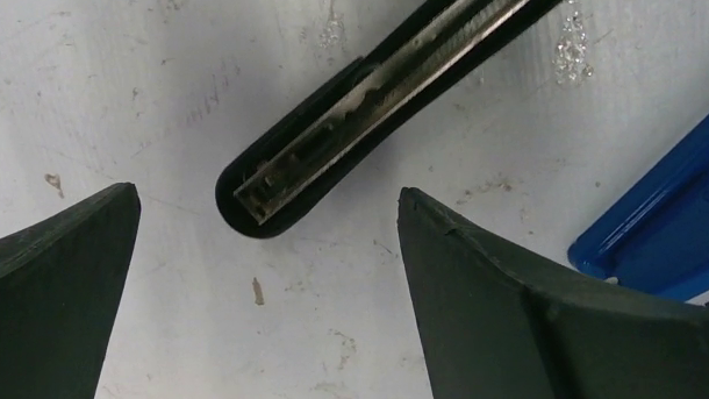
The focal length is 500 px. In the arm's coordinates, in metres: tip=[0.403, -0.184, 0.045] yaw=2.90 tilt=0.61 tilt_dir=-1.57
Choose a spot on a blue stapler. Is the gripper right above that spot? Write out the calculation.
Blue stapler: pixel (682, 243)
Where the gripper would land: (268, 193)
Error right in the picture ≈ 0.119 m
Error up in the picture ≈ -0.009 m
Picture right, in the arm's axes = (cos(yaw), sin(yaw)) = (cos(2.90), sin(2.90)) = (-0.971, 0.239)
Picture up, in the arm's axes = (-sin(yaw), cos(yaw)) = (-0.239, -0.971)
Move = error right * picture right + error up * picture up = 0.119 * (-0.971, 0.239) + (-0.009) * (-0.239, -0.971) = (-0.113, 0.037) m
Goal = tip + move = (0.403, -0.184) + (-0.113, 0.037) = (0.290, -0.147) m
Length of the move = sqrt((-0.113)^2 + 0.037^2) = 0.119 m
Lined up (within 0.02 m)? 0.119 >= 0.02, so no
